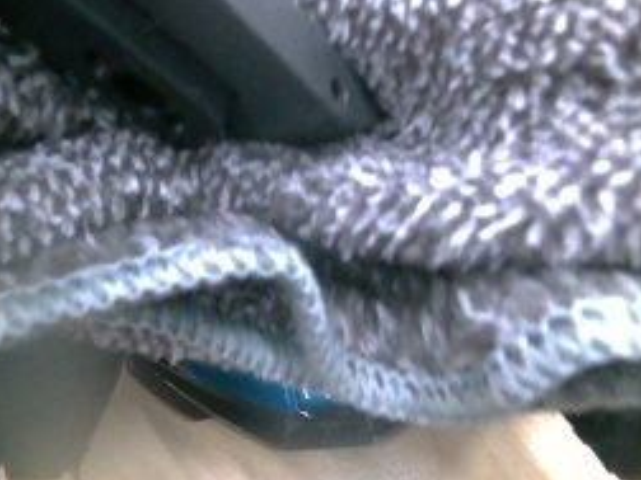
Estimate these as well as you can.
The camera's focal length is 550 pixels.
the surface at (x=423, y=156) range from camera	0.056m
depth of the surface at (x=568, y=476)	0.098m
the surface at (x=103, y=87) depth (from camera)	0.044m
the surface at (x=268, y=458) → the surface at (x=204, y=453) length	0.011m
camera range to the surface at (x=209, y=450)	0.095m
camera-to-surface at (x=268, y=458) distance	0.096m
